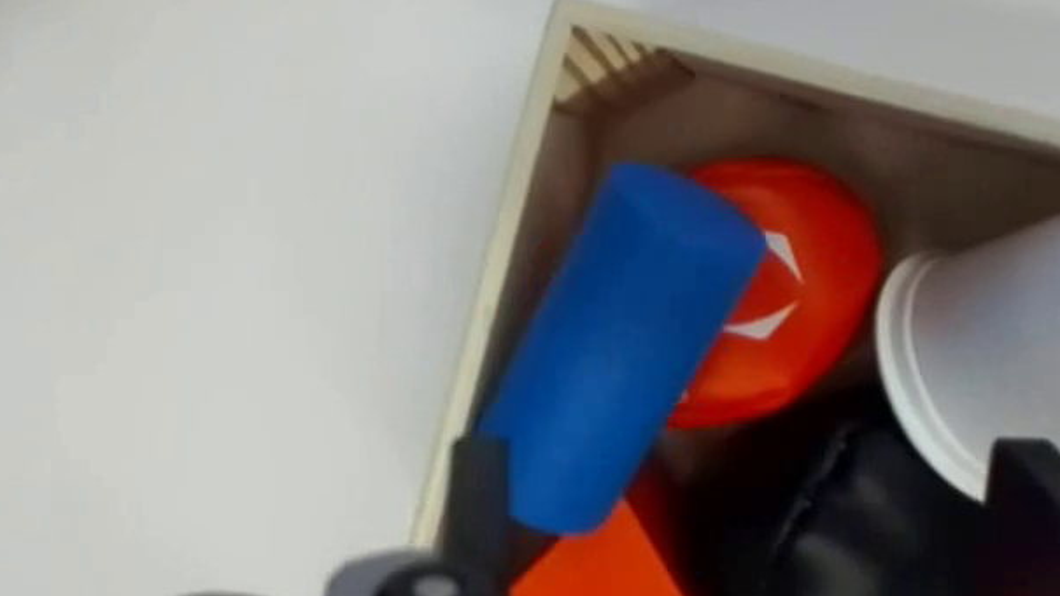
the blue cylinder width (real) = 2.8 centimeters.
longest extent of the blue cylinder = 6.4 centimeters.
camera depth of the orange-red block at column 596, row 595 = 24.9 centimeters.
